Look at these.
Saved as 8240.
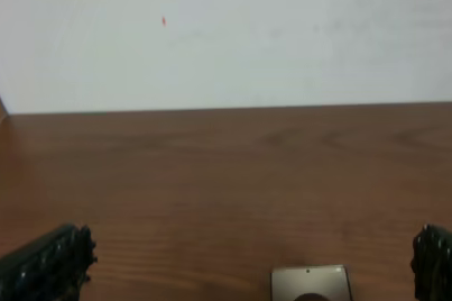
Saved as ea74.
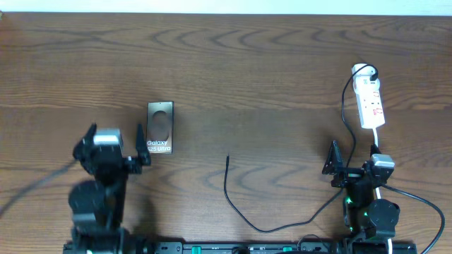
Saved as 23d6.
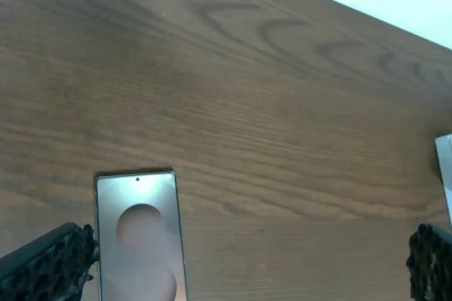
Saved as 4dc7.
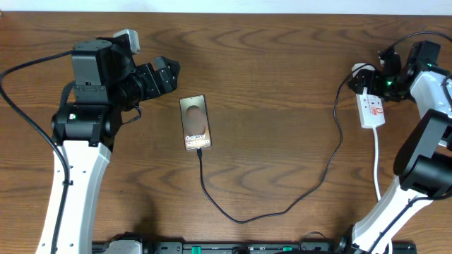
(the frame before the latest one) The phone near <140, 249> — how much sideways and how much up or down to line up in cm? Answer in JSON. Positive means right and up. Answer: {"right_cm": -10.3, "up_cm": -18.7}
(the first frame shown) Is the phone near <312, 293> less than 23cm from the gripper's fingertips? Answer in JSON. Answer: {"estimate": false}
